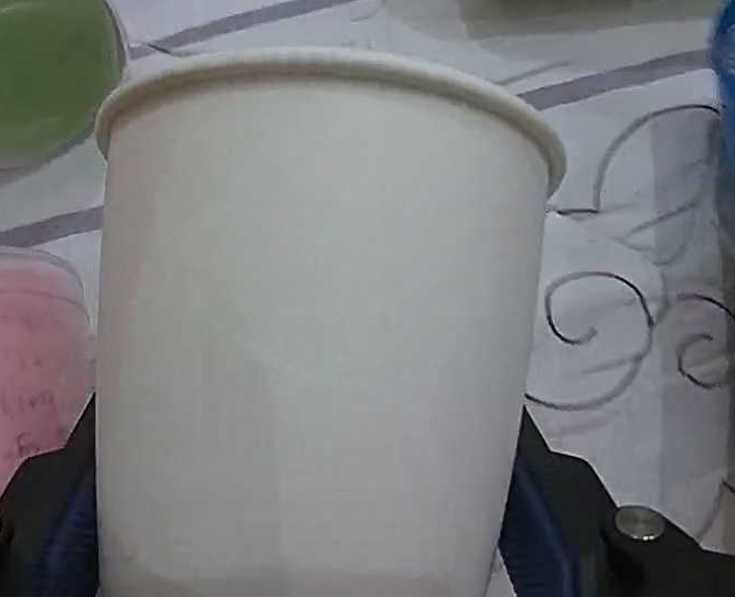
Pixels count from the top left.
the spot at pixel 733,57 or the spot at pixel 477,141 in front - The spot at pixel 477,141.
the spot at pixel 610,234 z-depth - 15.8 centimetres.
the spot at pixel 659,171 or the spot at pixel 586,533 in front - The spot at pixel 586,533.
the spot at pixel 445,382 camera range - 7.4 centimetres.
measured depth of the spot at pixel 724,501 - 13.1 centimetres.
the spot at pixel 724,501 / the spot at pixel 445,382 distance - 9.8 centimetres.
